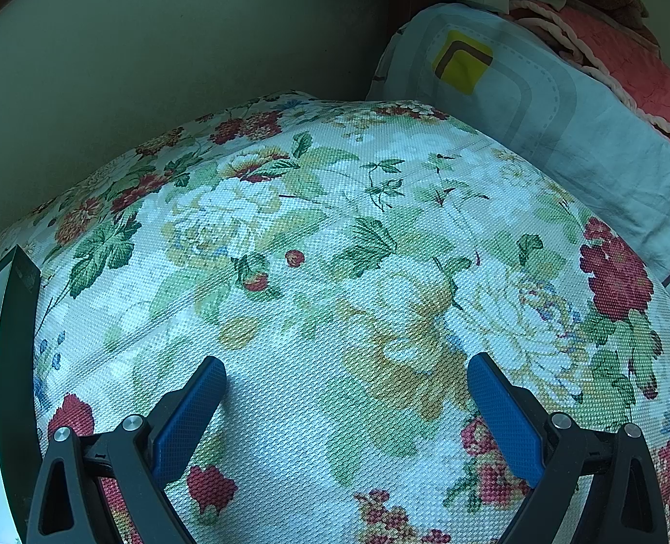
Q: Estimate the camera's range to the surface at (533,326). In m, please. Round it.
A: 0.12 m from the camera.
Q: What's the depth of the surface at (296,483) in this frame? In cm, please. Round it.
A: It's roughly 9 cm from the lens.
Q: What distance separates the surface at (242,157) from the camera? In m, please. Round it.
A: About 0.21 m from the camera.
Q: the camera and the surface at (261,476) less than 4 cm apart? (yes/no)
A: no
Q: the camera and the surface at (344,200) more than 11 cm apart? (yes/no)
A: yes
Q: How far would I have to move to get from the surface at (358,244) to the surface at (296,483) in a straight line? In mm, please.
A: I'd say 113 mm.
